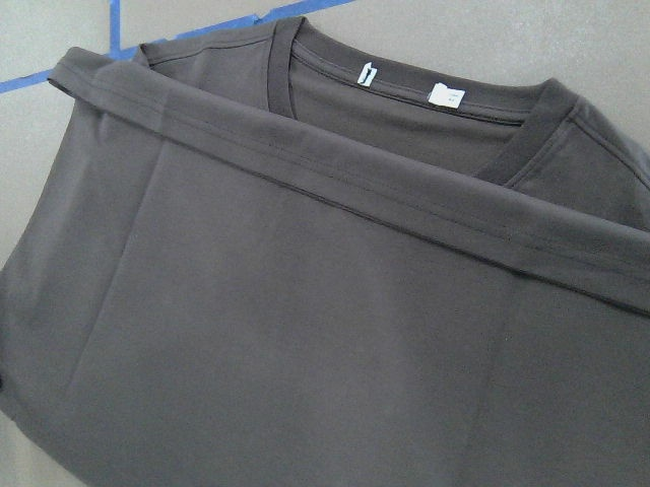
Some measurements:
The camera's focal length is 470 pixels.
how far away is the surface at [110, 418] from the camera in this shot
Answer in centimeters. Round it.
Approx. 33 centimeters
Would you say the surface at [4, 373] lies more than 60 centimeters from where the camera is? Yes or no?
No
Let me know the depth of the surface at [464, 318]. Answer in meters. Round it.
Approx. 0.27 meters
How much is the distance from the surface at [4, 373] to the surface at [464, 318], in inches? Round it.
Approx. 13 inches
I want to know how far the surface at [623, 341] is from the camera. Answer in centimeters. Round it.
Approx. 25 centimeters
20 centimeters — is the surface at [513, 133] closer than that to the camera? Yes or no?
No
